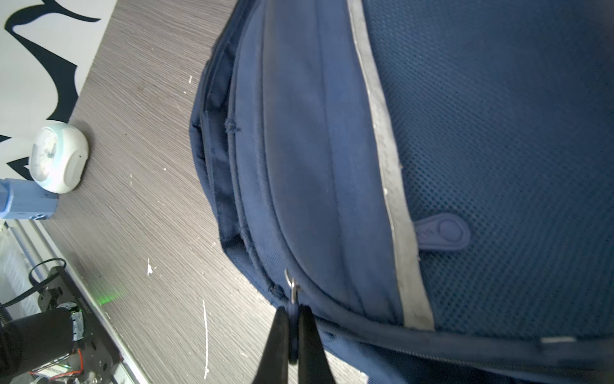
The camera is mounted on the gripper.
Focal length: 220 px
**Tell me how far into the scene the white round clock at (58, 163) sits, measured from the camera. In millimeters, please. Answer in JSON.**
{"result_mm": 335}

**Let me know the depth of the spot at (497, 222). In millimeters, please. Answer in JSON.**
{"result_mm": 72}

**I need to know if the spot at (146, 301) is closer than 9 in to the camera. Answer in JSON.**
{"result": false}

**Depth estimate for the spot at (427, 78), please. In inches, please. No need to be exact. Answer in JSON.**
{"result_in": 3}

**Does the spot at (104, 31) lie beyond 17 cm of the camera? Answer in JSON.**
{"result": true}

